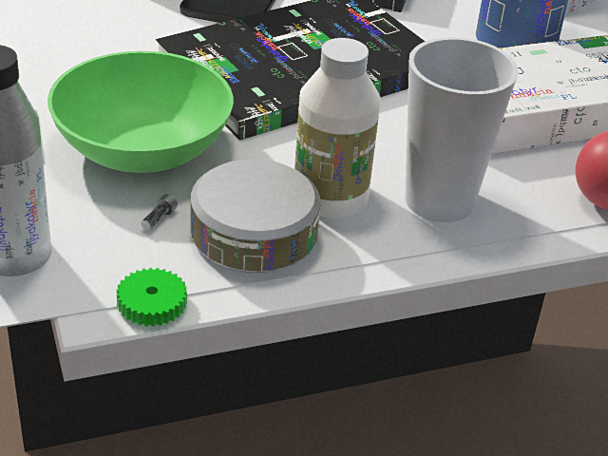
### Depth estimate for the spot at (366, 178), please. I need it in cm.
77.5 centimetres

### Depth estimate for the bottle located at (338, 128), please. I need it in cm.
73.6 centimetres

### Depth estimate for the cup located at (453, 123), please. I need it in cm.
72.6 centimetres

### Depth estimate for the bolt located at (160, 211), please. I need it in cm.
76.1 centimetres

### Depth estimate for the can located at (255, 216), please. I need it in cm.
72.2 centimetres

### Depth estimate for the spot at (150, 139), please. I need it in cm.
83.5 centimetres

